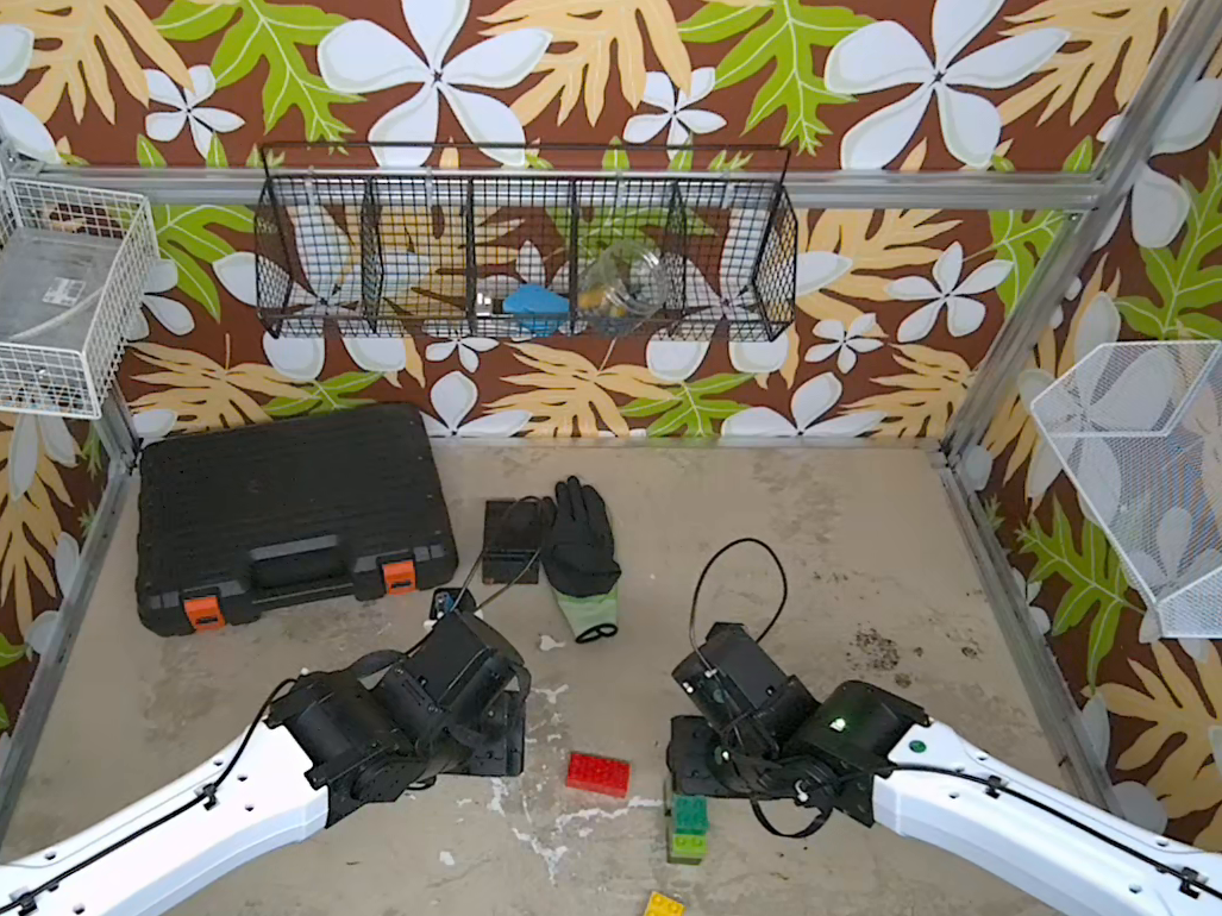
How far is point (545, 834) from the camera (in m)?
0.884
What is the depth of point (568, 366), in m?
1.164
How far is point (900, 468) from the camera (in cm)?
122.6
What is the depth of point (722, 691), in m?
0.633
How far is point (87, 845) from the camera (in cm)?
44.9
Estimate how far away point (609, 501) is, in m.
1.152
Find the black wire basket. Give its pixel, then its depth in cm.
(393, 239), 98.7 cm
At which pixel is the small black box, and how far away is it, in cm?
(513, 541), 106.1 cm
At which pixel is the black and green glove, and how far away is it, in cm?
(581, 566), 107.9 cm
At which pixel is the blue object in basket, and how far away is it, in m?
(543, 312), 0.954 m
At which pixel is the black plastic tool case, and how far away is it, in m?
(302, 508), 1.066 m
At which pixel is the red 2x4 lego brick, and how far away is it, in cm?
(614, 778), 89.7 cm
